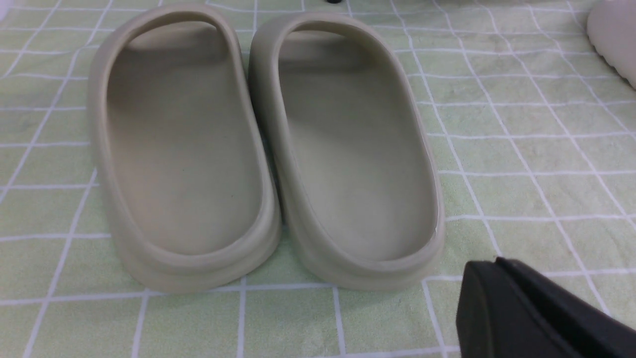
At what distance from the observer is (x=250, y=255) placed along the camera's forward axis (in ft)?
0.721

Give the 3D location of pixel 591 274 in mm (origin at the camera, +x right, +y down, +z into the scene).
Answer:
(151, 50, 252)

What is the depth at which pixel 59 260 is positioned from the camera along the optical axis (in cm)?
23.5

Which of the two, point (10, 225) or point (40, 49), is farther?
point (40, 49)

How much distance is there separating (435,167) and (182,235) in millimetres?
145

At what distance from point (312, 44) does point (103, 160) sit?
5.79 inches

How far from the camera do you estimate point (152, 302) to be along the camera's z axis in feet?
0.729

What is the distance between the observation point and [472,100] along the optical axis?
1.188 feet

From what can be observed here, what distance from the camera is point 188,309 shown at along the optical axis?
0.724ft

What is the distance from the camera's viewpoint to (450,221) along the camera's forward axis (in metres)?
0.271

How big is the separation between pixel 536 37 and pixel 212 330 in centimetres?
40.9

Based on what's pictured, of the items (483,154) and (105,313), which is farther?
(483,154)

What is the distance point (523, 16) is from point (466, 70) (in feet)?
0.453

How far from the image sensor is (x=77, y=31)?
0.398m

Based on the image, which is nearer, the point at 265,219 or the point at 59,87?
the point at 265,219

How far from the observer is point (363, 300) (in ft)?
0.753

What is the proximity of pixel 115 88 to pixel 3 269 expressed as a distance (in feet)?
0.374

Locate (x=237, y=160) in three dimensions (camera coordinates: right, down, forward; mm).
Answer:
(-48, -14, 257)

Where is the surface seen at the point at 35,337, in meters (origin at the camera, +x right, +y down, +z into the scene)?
(-0.131, 0.070, 0.206)

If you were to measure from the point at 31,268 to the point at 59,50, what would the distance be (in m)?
0.220

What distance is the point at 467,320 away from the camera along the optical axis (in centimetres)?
11.0
